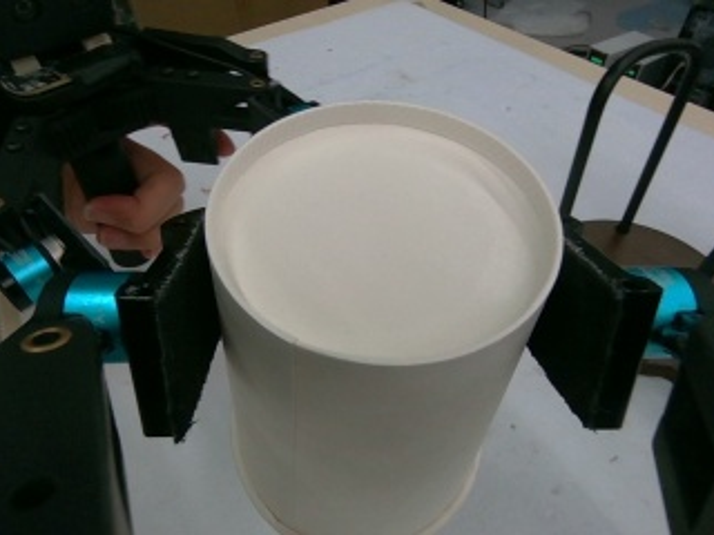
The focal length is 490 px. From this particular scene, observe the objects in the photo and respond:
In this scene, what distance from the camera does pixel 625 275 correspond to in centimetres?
8.0

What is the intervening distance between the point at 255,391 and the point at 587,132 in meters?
0.203

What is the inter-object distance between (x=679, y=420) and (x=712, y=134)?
0.422 m

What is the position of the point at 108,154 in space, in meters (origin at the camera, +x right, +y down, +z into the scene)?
(-0.112, -0.051, 0.211)

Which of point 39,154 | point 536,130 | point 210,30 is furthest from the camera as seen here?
point 210,30

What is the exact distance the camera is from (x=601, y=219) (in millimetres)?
317

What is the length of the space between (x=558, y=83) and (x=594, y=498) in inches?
14.86

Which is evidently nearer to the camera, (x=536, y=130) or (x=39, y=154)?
(x=39, y=154)

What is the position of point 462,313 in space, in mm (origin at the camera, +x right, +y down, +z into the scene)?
(17, 7, 78)

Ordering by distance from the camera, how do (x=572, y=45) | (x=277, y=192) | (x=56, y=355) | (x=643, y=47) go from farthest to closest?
1. (x=572, y=45)
2. (x=643, y=47)
3. (x=277, y=192)
4. (x=56, y=355)

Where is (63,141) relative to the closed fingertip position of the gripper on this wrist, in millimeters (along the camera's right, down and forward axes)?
(-105, -51, 51)

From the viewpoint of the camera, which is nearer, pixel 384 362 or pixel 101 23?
pixel 384 362

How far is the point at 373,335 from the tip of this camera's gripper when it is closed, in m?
0.037

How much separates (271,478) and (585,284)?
0.244 ft

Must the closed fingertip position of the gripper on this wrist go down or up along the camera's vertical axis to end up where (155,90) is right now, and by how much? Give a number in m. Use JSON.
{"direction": "up", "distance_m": 0.075}

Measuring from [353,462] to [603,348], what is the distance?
47 mm

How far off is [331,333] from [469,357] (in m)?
0.021

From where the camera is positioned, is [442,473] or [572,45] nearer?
[442,473]

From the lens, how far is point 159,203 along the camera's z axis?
224mm

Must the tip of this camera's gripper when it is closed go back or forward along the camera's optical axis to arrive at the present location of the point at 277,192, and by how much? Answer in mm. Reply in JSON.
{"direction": "back", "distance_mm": 23}

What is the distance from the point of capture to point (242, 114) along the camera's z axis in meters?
0.188

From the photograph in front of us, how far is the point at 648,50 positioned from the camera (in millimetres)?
221

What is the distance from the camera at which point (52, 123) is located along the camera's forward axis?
15.9 centimetres

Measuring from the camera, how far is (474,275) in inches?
3.25

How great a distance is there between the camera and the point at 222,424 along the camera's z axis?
9.41 inches

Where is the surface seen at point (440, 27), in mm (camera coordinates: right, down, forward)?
(95, -273, 557)

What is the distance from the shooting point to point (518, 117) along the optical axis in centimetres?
42.6
